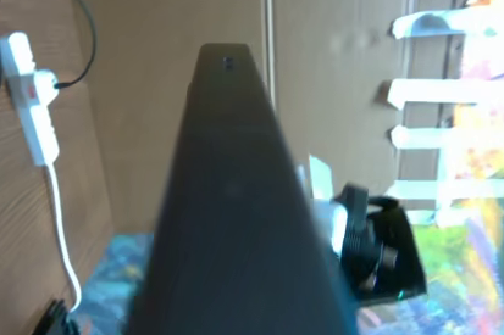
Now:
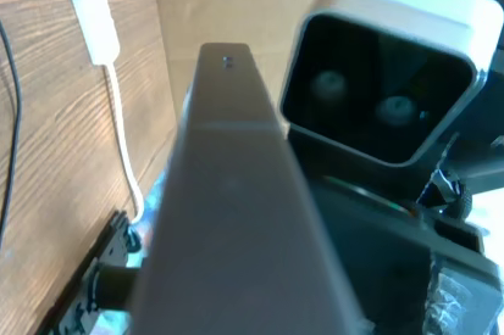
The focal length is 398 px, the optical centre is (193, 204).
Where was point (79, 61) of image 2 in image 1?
[23, 163]
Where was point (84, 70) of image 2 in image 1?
[27, 170]
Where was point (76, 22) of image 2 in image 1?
[20, 130]
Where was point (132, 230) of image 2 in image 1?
[70, 319]
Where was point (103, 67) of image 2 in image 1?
[43, 167]
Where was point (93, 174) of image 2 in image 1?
[32, 265]
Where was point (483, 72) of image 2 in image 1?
moved
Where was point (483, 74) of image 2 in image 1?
moved
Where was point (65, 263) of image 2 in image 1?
out of view
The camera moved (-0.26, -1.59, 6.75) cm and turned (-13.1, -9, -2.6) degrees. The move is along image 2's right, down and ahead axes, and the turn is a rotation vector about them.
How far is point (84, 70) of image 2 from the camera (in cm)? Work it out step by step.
Same point in image 1: (27, 170)
Lens distortion: small
With the camera's turn undone = (27, 170) rotated by (13.1, 9, 2.6) degrees = (94, 73)
Parallax in x = 94 - 84 = 10 px
Pixels from centre = 94 - 193 = -99 px
Depth = (focal length * move right - pixels from centre * move ahead) / parallax = (398 * (-0.26) - (-99) * 6.75) / 10 = (-103.48 - (-668.25)) / 10 = 564.77 / 10 = 56.5 cm
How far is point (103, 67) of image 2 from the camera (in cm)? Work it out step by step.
Same point in image 1: (43, 167)
Lens distortion: small
With the camera's turn undone = (43, 167) rotated by (13.1, 9, 2.6) degrees = (109, 70)
Parallax in x = 109 - 103 = 6 px, too small to triangulate
Depth by eye: about 62.5 cm
